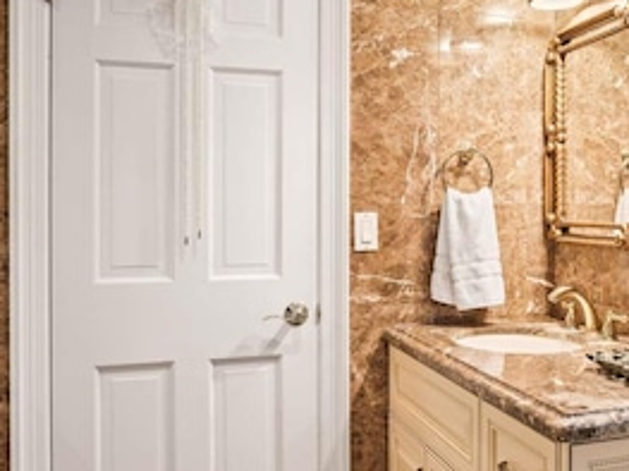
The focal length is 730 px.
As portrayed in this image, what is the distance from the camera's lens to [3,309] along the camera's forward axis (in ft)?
7.21

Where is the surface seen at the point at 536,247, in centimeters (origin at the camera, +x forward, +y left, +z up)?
(242, -76, -4)

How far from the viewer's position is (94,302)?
88.2 inches

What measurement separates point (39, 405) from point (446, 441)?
1143 mm

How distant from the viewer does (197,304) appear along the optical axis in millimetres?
2276

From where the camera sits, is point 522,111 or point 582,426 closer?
point 582,426

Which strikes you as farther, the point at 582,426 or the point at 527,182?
the point at 527,182

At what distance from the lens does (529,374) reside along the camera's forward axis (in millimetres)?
1550

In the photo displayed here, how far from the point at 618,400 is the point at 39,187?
5.38ft

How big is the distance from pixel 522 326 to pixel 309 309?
67 centimetres

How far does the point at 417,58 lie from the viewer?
2.36 metres

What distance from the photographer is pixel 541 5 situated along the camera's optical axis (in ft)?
7.16

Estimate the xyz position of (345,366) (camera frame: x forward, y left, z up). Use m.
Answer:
(2.33, -0.11, -0.42)

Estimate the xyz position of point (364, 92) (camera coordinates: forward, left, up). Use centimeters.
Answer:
(234, -17, 45)

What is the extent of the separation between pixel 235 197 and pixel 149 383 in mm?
599

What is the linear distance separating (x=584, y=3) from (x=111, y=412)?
1.88 metres

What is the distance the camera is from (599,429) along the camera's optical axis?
1206 mm

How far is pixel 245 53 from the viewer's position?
7.54 feet

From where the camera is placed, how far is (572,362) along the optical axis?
65.5 inches

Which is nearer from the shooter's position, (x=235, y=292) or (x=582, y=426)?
(x=582, y=426)

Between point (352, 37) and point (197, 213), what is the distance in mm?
723
